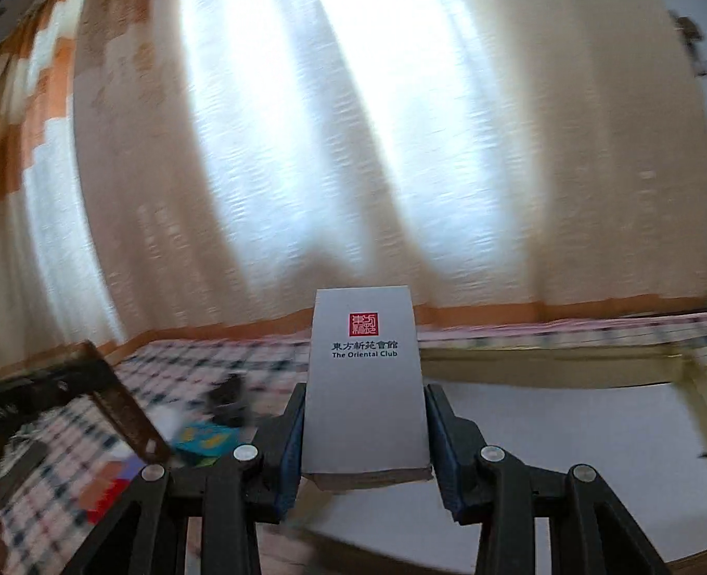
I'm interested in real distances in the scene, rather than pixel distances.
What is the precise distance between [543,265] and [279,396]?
1.181ft

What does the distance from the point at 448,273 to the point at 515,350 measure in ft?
0.525

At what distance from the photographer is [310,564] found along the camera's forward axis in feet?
0.475

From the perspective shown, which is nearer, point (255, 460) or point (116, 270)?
point (255, 460)

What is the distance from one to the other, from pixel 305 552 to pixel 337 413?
14.6 centimetres

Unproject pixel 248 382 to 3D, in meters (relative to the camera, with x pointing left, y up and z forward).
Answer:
(0.139, -0.124, 0.394)

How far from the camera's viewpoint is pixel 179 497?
5.8 cm

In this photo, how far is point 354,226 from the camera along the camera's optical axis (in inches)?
15.83

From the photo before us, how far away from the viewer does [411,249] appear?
1.305ft

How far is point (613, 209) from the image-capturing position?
11.09 inches

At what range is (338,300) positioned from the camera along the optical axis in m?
0.130

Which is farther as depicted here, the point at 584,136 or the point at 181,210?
the point at 181,210

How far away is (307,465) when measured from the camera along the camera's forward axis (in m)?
0.088

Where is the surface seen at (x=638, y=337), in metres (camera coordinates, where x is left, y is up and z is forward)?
(-0.341, -0.053, 0.265)

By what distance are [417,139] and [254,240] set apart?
26.9cm

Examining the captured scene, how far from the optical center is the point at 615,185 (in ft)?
0.882

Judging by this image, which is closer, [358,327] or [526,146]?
[358,327]
